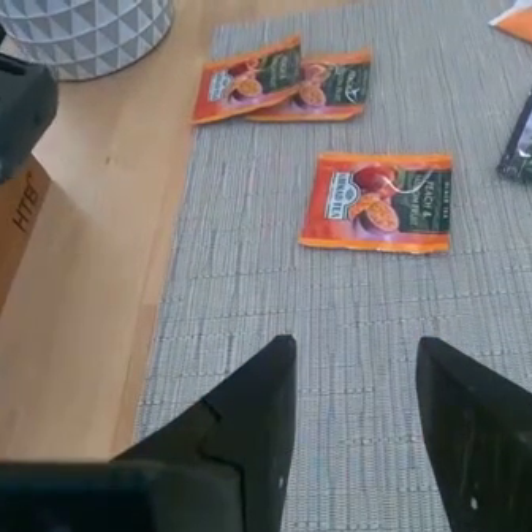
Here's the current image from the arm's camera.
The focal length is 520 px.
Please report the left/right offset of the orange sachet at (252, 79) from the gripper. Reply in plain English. Compared with the fingertips, the orange sachet at (252, 79) sits off to the side by 5.0 cm to the left.
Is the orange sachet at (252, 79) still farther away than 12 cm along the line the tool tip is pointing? Yes.
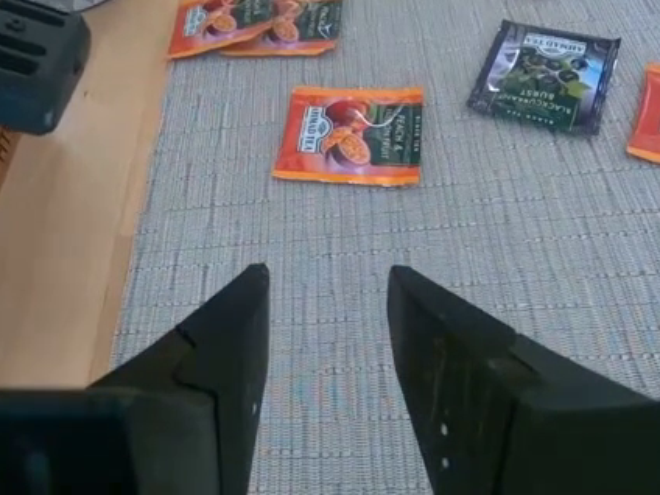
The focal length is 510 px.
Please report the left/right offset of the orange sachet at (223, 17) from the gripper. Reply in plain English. Compared with the fingertips, the orange sachet at (223, 17) sits off to the side by 5.2 cm to the left.
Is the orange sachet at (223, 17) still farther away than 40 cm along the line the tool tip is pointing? No.
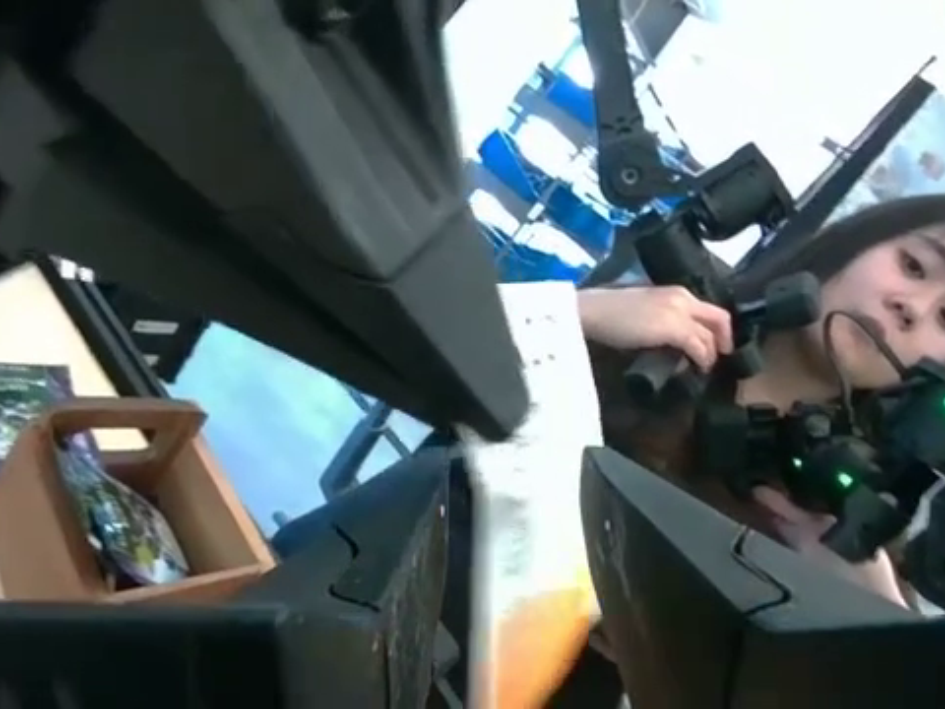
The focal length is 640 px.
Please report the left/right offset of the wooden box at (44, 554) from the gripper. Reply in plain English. Compared with the fingertips, the wooden box at (44, 554) sits off to the side by 15.1 cm to the left.
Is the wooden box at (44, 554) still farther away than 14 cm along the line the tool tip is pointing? No.
